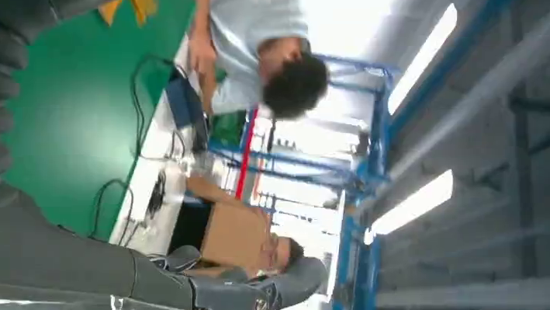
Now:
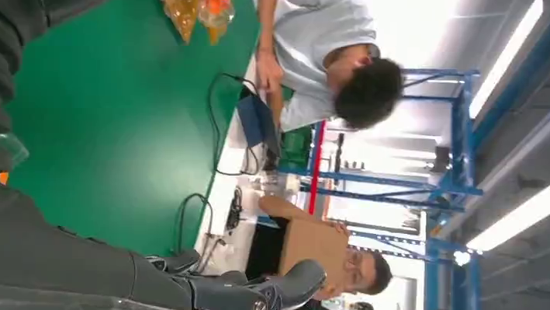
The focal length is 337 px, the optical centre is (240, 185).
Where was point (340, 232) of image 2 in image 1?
[260, 217]
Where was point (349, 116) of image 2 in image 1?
[277, 108]
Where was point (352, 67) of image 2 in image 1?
[282, 60]
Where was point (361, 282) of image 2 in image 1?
[277, 262]
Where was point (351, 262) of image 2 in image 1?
[268, 246]
